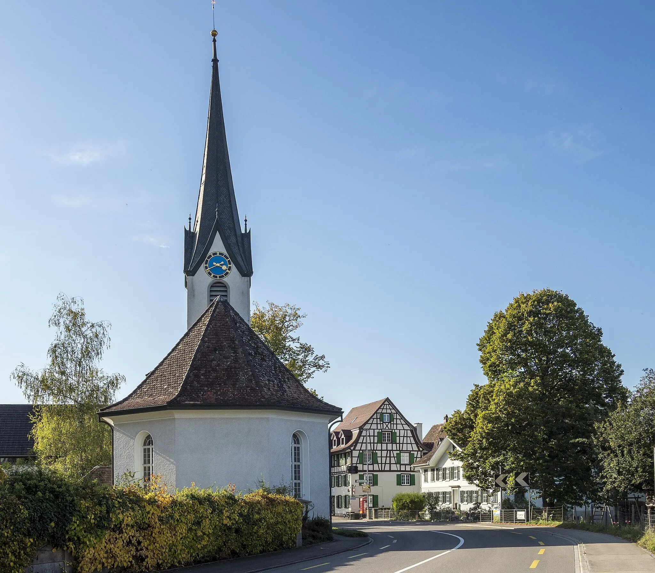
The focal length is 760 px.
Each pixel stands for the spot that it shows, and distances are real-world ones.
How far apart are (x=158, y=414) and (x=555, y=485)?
22098mm

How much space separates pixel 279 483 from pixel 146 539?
9677 millimetres

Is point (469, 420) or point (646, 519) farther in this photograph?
point (469, 420)

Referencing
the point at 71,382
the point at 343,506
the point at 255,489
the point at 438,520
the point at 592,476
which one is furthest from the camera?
the point at 343,506

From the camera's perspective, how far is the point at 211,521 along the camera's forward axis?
18.0m

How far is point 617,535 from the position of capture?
2612 centimetres

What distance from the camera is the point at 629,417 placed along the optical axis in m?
31.1

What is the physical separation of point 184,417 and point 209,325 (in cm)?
448

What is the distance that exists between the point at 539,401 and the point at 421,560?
23.0 m

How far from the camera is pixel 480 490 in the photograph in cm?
5694

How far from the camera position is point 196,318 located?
4166cm

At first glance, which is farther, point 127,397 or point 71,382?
point 71,382

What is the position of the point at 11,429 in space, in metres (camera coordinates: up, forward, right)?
(-11.27, 59.41, -24.81)

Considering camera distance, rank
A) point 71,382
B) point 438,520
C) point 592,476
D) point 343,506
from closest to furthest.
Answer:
1. point 592,476
2. point 71,382
3. point 438,520
4. point 343,506

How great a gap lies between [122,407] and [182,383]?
263cm

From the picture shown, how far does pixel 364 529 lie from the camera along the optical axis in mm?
38750

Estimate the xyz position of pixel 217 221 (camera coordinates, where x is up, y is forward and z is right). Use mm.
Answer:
(3743, 43500, -6355)

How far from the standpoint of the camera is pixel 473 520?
5259 centimetres

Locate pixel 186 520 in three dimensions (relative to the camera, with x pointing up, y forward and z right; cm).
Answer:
(-531, 1714, -320)

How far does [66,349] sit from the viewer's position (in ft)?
149

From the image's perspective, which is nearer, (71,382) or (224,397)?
(224,397)

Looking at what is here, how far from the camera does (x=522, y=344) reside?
133 ft

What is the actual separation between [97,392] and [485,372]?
22.7m
